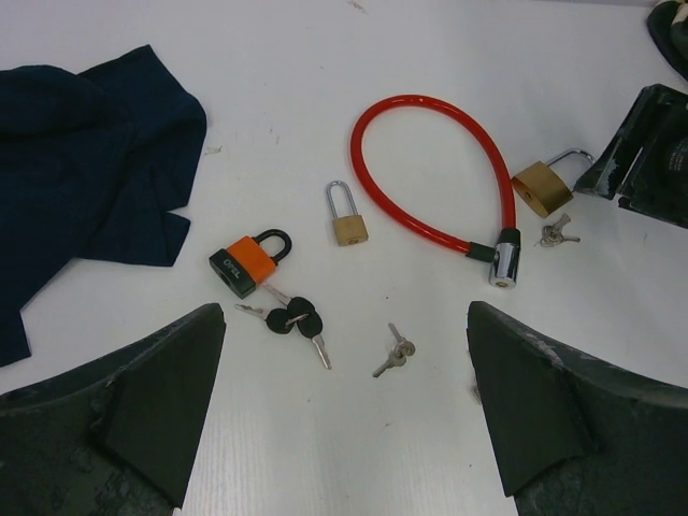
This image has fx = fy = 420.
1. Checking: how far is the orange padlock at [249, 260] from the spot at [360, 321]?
The real-world distance between the orange padlock at [249, 260] and the spot at [360, 321] is approximately 0.113 metres.
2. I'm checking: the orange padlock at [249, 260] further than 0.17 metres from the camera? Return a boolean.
true
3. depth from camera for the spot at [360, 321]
The camera sees the spot at [360, 321] at a depth of 0.382 metres.
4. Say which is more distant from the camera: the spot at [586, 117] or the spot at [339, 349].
When the spot at [586, 117] and the spot at [339, 349] are compared by camera distance, the farther is the spot at [586, 117].
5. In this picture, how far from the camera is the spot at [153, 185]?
From the viewpoint of this photo, the spot at [153, 185] is 0.385 metres away.
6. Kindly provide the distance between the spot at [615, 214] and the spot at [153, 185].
The direct distance between the spot at [615, 214] and the spot at [153, 185] works out to 0.492 metres.
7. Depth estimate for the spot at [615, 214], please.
From the lens, the spot at [615, 214] is about 0.473 metres away.
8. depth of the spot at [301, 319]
From the look of it, the spot at [301, 319] is 0.361 metres from the camera.
